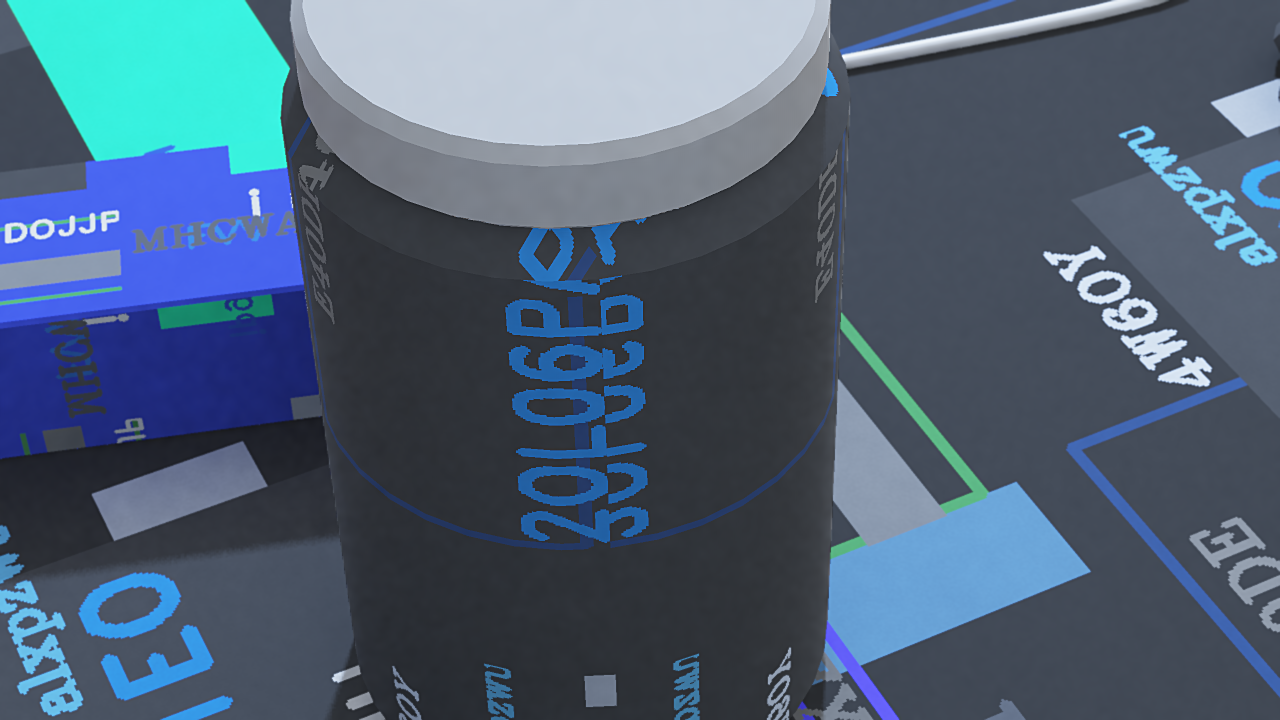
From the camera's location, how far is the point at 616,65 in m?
0.381

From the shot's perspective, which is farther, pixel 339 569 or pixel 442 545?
pixel 339 569

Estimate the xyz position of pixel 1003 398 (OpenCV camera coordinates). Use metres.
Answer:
(0.073, 0.008, 0.540)

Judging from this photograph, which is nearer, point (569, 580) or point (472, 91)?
point (472, 91)

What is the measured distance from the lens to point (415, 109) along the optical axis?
37.5 centimetres

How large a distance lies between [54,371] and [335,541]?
0.208ft

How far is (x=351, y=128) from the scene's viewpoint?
1.248 feet

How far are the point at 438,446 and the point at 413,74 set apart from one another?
0.197ft

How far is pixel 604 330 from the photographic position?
386 mm

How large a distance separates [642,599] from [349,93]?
9.8 centimetres

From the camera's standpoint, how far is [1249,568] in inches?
19.93

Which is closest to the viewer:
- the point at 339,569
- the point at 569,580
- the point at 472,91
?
the point at 472,91

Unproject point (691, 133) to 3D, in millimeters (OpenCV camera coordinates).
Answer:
(7, -31, 372)

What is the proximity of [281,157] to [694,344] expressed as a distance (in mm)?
174

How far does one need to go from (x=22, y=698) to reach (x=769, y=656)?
0.453 feet

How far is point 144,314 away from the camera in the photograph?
513 mm

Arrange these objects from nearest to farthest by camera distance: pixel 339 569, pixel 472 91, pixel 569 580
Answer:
pixel 472 91
pixel 569 580
pixel 339 569

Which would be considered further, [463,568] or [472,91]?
[463,568]

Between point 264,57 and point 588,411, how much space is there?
255 mm

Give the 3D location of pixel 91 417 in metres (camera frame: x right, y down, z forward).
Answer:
(-0.107, 0.011, 0.529)

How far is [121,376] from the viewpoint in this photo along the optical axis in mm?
523

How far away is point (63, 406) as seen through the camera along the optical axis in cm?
52.6

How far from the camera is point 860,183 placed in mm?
589
